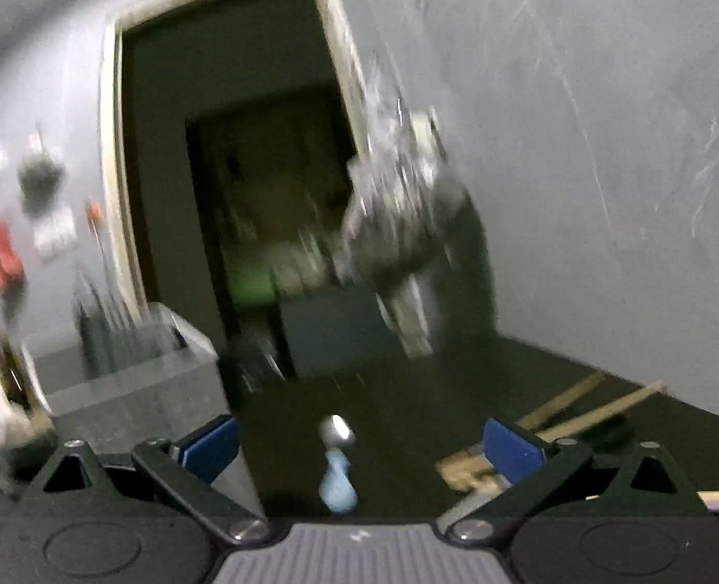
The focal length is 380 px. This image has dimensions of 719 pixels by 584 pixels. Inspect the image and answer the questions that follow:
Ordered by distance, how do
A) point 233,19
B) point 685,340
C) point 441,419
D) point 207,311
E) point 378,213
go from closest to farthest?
1. point 685,340
2. point 441,419
3. point 378,213
4. point 233,19
5. point 207,311

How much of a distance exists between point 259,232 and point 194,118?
2.855ft

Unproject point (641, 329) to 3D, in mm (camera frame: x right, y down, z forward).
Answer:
(278, 30, 301)

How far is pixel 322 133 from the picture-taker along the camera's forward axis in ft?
6.976

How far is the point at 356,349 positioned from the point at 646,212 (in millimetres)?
1114

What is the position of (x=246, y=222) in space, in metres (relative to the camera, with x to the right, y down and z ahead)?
(-0.653, -0.409, 2.136)

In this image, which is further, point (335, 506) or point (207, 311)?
point (207, 311)

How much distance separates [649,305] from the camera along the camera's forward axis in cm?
28.5

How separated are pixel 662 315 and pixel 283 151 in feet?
7.152

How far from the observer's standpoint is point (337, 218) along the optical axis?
2156 millimetres

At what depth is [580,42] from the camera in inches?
10.46

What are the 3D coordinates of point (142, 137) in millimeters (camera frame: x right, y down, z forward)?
(-1312, -975, 1931)

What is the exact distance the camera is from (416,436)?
0.350 metres

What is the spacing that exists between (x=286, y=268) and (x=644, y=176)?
2018 millimetres

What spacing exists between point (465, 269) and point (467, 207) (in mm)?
148

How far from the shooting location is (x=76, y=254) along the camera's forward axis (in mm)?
881

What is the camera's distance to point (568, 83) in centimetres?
31.3

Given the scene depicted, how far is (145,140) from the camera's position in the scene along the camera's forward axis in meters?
1.940

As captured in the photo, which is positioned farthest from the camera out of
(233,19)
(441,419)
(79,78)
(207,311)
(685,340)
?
(207,311)

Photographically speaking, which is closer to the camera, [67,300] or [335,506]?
[335,506]

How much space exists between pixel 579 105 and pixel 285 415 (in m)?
0.518

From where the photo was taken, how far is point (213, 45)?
158.4 centimetres

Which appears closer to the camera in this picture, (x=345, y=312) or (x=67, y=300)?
(x=67, y=300)
